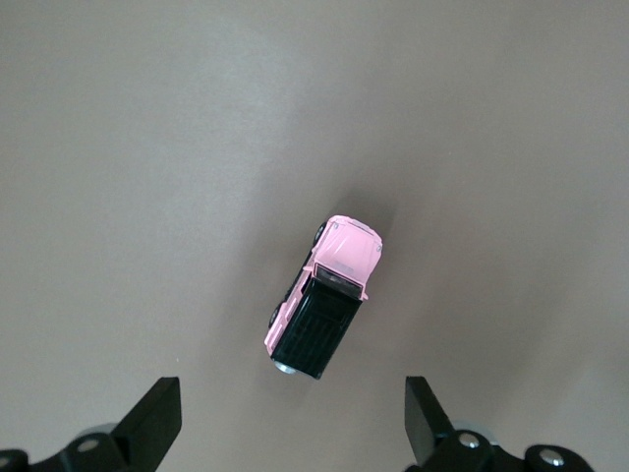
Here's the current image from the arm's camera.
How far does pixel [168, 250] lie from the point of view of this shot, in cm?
31 centimetres.
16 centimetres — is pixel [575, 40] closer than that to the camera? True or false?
false
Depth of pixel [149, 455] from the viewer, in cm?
It's 12 centimetres away.
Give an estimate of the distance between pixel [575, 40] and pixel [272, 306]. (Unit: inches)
That's roughly 13 inches.
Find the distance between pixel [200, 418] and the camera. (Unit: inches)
Roughly 13 inches.
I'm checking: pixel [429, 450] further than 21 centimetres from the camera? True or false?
false
